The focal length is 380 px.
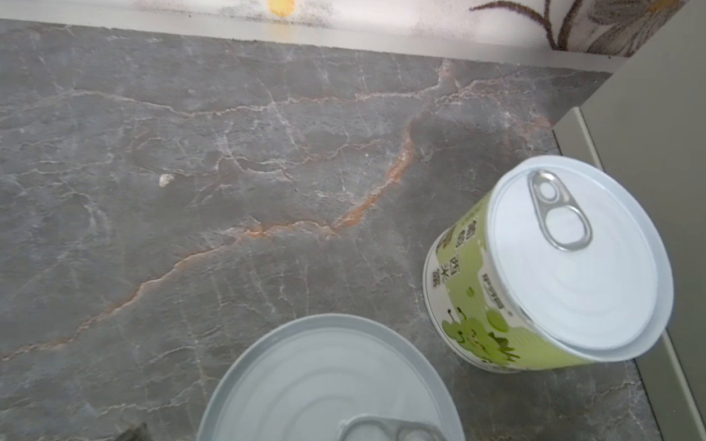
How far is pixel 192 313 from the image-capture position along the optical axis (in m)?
0.164

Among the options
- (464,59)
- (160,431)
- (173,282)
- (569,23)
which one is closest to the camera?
(160,431)

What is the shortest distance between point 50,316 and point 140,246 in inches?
1.72

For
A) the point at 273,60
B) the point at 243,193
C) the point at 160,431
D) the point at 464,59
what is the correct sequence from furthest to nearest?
the point at 464,59
the point at 273,60
the point at 243,193
the point at 160,431

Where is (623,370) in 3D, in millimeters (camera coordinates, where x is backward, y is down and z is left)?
(-195, 71, -136)

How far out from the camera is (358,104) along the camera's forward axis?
23.1 centimetres

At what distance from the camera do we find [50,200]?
0.562 feet

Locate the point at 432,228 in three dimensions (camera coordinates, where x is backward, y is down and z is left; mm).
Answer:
(-206, 4, -42)

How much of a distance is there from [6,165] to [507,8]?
0.328m

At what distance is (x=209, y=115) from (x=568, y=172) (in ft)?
0.584

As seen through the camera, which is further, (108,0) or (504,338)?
(108,0)

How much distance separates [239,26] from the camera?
0.247m

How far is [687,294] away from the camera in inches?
7.04

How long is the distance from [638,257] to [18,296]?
0.826 feet

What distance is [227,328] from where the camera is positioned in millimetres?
164

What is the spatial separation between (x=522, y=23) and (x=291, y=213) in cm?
23.9

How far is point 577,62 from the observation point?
311 millimetres

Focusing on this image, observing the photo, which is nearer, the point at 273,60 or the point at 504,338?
the point at 504,338

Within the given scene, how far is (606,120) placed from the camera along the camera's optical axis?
22.0 centimetres

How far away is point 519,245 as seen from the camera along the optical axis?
14.2 centimetres

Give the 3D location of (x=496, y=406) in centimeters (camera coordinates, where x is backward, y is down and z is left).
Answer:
(-17.4, 8.0, -6.5)

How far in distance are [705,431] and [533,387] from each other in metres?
0.071

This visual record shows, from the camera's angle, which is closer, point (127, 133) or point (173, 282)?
point (173, 282)
